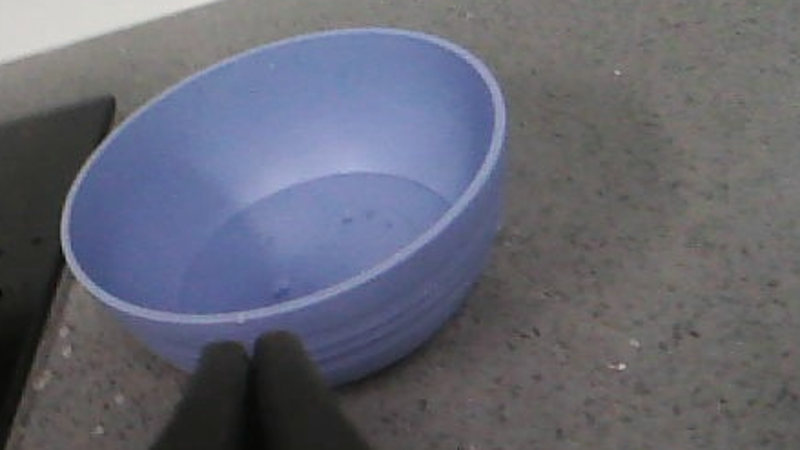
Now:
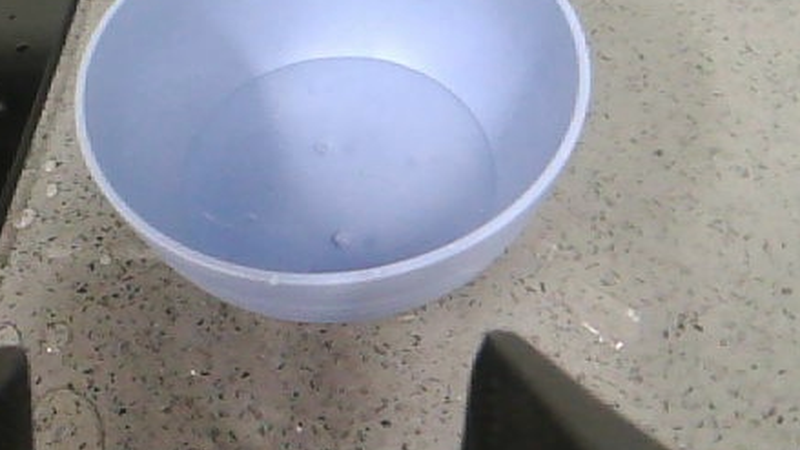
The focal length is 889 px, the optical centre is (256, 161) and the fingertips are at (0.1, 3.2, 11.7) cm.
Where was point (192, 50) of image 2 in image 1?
[172, 191]
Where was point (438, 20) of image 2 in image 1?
[386, 122]
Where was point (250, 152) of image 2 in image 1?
[236, 268]
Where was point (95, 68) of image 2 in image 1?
[79, 208]
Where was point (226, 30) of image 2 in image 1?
[202, 171]
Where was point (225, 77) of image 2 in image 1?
[208, 213]
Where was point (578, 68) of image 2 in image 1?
[493, 104]
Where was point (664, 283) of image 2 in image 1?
[653, 303]
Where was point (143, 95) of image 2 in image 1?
[131, 235]
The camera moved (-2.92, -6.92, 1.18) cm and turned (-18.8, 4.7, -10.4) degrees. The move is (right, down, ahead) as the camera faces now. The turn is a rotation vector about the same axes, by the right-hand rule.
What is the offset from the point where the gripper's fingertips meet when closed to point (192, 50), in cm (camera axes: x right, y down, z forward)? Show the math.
Match in image 1: (172, 191)
Lens distortion: small
Without the rotation = (172, 191) rotated by (18.8, -4.7, 10.4) degrees = (115, -132)
Disparity in y = -132 - 50 = -182 px
Pixels from centre = -132 - 161 = -293 px
Depth = (focal length * move down - pixels from centre * move ahead) / disparity = (889 * (-6.92) - (-293) * 1.18) / (-182) = (-6151.88 - (-345.74)) / (-182) = -5806.14 / (-182) = 31.9 cm
Right of the camera = (x - centre x) * depth / focal length = (192 - 256) * 31.9 / 889 = -2.3 cm
Down from the camera = (y - centre y) * depth / focal length = (50 - 161) * 31.9 / 889 = -4.0 cm
From the fingertips = (right, down, depth) - fingertips = (-2.3, -4.0, 31.9) - (0.1, 3.2, 11.7) = (-2.4, -7.2, 20.2) cm
Between the fingers? no
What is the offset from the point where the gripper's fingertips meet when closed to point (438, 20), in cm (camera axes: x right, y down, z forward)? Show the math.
Match in image 1: (386, 122)
Lens distortion: small
Without the rotation = (386, 122) rotated by (18.8, -4.7, 10.4) degrees = (351, -163)
Disparity in y = -163 - 20 = -183 px
Pixels from centre = -163 - 161 = -324 px
Depth = (focal length * move down - pixels from centre * move ahead) / disparity = (889 * (-6.92) - (-324) * 1.18) / (-183) = (-6151.88 - (-382.32)) / (-183) = -5769.56 / (-183) = 31.5 cm
Right of the camera = (x - centre x) * depth / focal length = (438 - 256) * 31.5 / 889 = 6.4 cm
Down from the camera = (y - centre y) * depth / focal length = (20 - 161) * 31.5 / 889 = -5.0 cm
From the fingertips = (right, down, depth) - fingertips = (6.4, -5.0, 31.5) - (0.1, 3.2, 11.7) = (6.3, -8.2, 19.8) cm
Between the fingers? no
